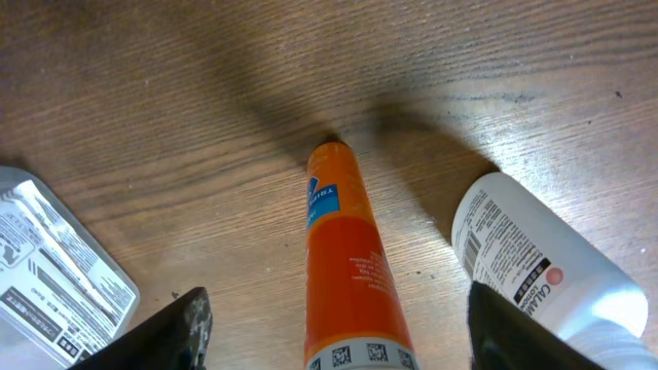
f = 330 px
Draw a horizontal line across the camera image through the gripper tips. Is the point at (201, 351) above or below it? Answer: below
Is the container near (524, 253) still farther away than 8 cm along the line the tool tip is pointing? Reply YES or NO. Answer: NO
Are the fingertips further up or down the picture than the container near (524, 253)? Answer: down
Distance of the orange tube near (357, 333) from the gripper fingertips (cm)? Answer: about 2.4 cm
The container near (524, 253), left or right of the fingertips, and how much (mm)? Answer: right: 85 mm
